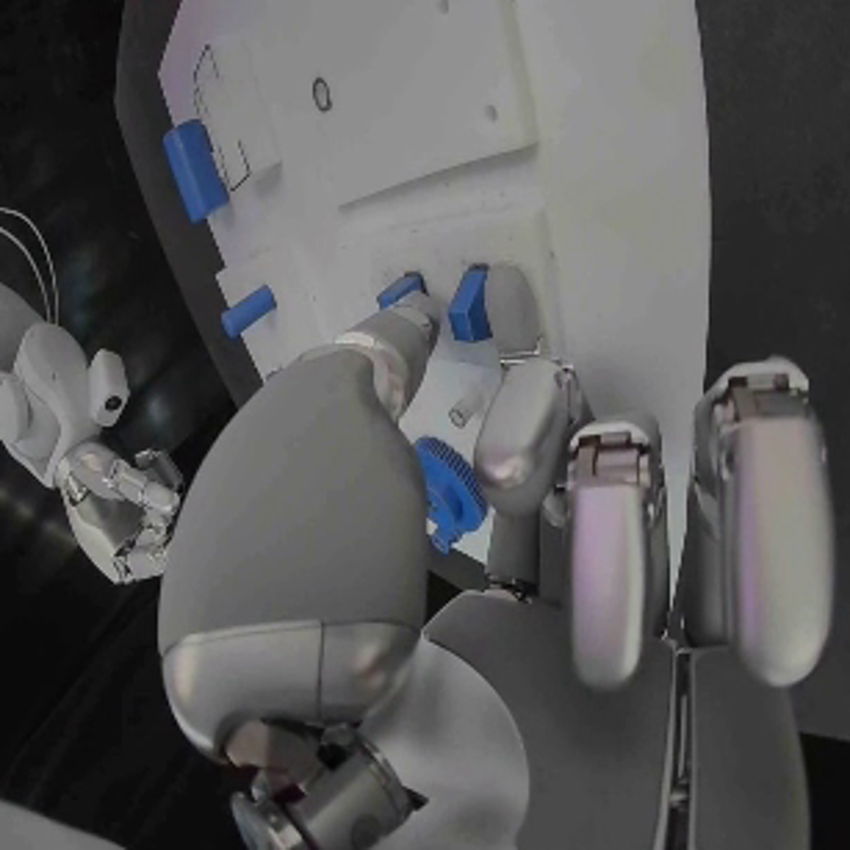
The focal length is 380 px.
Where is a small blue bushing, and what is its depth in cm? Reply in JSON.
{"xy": [186, 145], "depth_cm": 20.9}
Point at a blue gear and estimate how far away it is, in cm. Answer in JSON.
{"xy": [455, 502], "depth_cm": 23.5}
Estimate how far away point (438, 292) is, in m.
0.154
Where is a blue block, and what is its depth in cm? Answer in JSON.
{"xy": [469, 317], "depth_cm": 12.8}
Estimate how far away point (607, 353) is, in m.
0.132
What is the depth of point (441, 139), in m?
0.119
